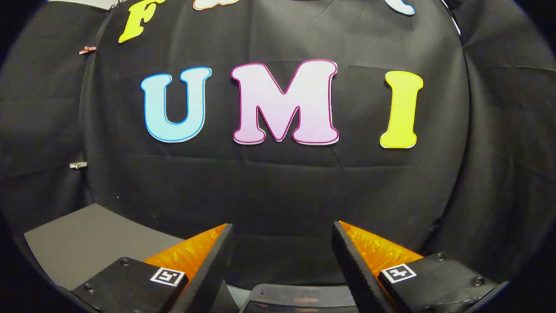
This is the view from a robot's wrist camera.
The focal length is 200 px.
Point to a small square black-and-white marker tag.
(398, 273)
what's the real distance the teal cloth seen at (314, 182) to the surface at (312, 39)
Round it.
I can't find the teal cloth in this picture.
Please estimate how far the surface at (311, 253) lies from the surface at (240, 8). Round it.
approx. 1.13 m
